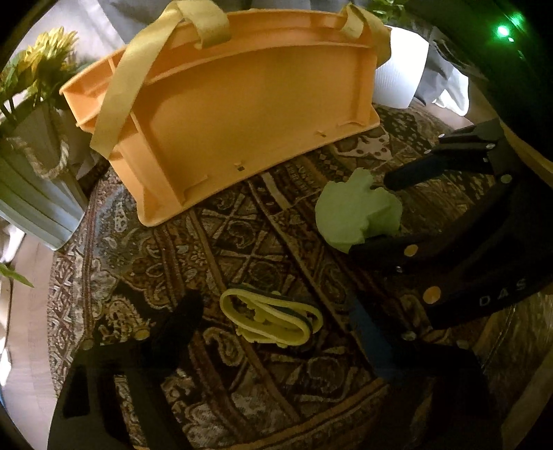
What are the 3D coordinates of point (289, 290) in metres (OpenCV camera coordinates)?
(0.009, 0.035, 0.131)

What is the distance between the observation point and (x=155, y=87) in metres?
0.091

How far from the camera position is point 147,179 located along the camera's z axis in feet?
0.445

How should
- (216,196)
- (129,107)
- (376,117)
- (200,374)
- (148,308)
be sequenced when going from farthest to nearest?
1. (376,117)
2. (216,196)
3. (148,308)
4. (200,374)
5. (129,107)

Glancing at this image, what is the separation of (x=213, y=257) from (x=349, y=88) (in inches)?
8.25

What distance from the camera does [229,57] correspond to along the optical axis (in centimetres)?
10.1

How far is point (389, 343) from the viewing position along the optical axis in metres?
0.062

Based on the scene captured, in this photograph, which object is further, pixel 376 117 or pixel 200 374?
pixel 376 117

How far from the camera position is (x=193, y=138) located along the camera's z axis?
139 millimetres

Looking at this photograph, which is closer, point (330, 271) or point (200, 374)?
point (200, 374)

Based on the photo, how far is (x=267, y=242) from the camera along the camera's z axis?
0.500 ft

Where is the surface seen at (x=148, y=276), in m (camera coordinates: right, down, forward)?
(-0.098, 0.032, 0.143)

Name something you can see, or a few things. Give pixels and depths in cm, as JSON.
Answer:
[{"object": "patterned worktop", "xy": [242, 242], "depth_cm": 15.4}, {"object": "orange basket", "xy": [242, 100], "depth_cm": 13.6}, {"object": "folded yellow sponge cloth", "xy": [271, 320], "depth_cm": 10.8}]

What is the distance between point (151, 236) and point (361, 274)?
171 millimetres

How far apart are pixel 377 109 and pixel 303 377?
36.5cm

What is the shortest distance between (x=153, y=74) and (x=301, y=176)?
0.483ft

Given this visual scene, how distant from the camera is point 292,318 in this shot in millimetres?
98

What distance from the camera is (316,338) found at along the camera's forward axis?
11.2 centimetres
